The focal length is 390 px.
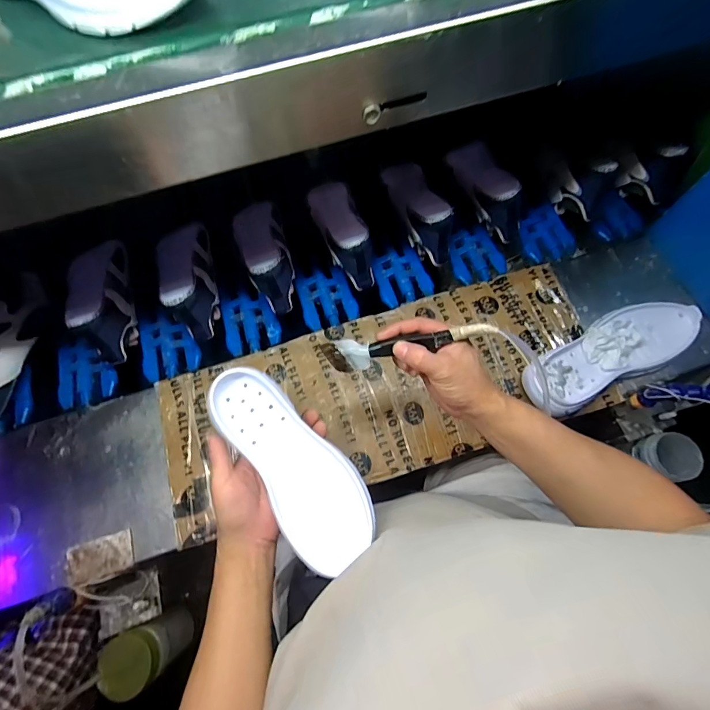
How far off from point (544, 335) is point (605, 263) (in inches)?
7.60

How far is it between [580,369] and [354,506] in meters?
0.397

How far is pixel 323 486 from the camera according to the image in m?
0.416

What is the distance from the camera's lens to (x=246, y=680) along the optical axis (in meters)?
0.361

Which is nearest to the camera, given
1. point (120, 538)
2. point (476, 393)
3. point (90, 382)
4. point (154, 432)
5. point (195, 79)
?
point (195, 79)

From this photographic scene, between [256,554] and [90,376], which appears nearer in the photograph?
[256,554]

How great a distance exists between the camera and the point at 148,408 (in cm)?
59.8

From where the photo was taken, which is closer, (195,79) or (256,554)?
(195,79)

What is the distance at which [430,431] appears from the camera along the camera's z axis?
56.8 cm

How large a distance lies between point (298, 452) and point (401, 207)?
1.572ft

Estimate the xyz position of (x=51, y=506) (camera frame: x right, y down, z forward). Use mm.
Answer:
(-427, 213, 549)

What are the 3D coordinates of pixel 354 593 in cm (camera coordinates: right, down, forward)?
(-0.1, 18.8, 30.8)

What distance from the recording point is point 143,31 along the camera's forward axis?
30.1 cm

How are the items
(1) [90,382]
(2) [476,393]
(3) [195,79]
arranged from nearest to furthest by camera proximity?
(3) [195,79] → (2) [476,393] → (1) [90,382]

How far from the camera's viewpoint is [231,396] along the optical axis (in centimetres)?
46.2

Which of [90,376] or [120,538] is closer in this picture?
[120,538]

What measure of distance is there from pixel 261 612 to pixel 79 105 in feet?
1.526

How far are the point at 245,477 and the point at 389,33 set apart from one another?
0.435 m

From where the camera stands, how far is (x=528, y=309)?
0.632 m

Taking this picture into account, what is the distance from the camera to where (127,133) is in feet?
2.245

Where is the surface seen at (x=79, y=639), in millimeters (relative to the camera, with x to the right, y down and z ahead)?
(-466, 482, 660)

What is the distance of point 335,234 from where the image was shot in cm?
62.8

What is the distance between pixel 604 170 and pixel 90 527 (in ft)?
3.167
